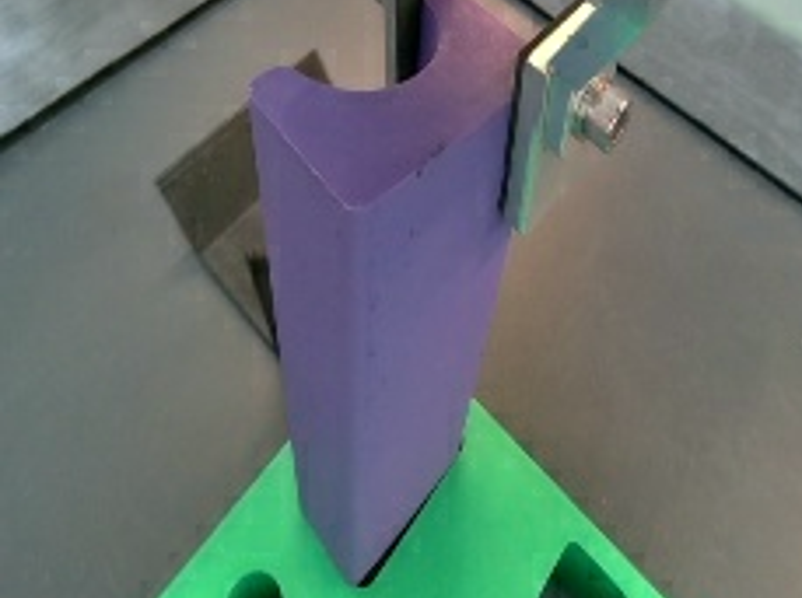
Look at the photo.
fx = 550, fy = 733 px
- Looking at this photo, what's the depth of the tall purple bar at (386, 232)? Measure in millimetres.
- Around 114 millimetres
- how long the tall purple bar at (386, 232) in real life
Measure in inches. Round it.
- Around 6 inches
